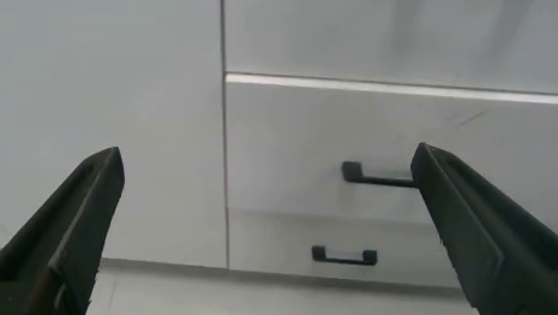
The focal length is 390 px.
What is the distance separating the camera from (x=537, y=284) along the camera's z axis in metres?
0.080

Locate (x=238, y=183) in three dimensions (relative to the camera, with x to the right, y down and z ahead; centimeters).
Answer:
(-5.4, 3.4, 50.6)

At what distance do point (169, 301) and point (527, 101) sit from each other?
0.674m

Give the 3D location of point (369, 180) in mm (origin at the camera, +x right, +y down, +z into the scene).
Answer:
(103, 28, 466)

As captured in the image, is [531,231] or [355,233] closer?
[531,231]

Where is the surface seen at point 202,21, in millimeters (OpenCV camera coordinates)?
(-67, -118, 340)

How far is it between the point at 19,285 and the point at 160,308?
754 mm

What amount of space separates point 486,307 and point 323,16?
0.292 meters

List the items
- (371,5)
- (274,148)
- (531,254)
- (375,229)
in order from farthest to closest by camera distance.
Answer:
(375,229), (274,148), (371,5), (531,254)

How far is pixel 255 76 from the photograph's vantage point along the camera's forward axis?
387 mm

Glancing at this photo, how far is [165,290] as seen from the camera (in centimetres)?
77.1

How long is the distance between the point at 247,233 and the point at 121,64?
32.9cm

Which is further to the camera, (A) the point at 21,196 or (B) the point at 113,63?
(A) the point at 21,196

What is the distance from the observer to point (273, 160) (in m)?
0.470

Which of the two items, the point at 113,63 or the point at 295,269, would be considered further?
the point at 295,269

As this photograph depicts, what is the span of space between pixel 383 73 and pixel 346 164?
12.1 cm

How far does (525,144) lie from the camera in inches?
17.85

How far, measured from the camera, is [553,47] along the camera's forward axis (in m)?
0.372

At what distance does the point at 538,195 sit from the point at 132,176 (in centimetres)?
52.3

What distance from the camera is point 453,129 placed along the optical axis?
1.417ft

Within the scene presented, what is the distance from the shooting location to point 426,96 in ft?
1.312

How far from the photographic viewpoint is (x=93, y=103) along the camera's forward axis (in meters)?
0.407

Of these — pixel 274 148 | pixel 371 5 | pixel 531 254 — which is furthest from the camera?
pixel 274 148
